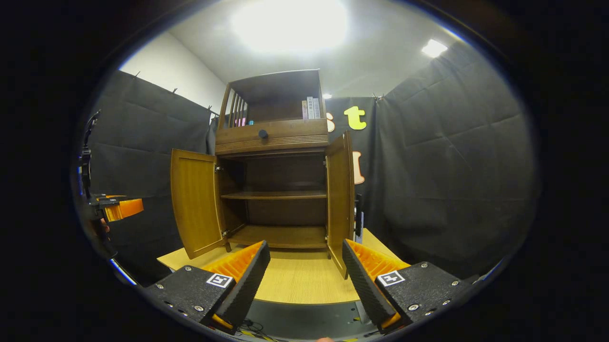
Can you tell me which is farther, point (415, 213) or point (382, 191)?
point (382, 191)

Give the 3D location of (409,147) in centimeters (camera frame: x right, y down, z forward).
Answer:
(71.5, -21.3, 85.8)

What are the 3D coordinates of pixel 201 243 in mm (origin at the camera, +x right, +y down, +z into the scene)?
(-441, 332, 469)

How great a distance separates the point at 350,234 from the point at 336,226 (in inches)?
5.91

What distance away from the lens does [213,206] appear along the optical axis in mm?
611

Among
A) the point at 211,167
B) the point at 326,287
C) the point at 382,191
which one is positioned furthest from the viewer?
the point at 382,191

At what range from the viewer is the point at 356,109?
4.293 ft

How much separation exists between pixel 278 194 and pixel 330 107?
1.182 metres

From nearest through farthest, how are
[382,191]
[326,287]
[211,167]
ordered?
[326,287]
[211,167]
[382,191]

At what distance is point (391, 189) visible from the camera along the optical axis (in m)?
0.992

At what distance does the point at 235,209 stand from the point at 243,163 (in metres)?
0.335

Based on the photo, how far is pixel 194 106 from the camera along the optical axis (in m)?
1.144

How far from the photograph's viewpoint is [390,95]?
1035 millimetres

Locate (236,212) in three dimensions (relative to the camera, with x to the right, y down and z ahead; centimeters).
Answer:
(-40.0, 24.6, 79.5)

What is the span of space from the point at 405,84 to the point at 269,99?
112.6cm

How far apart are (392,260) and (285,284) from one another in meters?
0.542

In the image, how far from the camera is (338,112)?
1346 mm

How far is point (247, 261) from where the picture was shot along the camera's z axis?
106 millimetres

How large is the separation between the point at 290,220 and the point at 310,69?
1108 millimetres

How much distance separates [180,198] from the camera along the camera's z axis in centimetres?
41.4

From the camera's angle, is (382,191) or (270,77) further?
(382,191)

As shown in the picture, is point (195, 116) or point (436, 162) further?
point (195, 116)

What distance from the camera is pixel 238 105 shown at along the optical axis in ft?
2.942
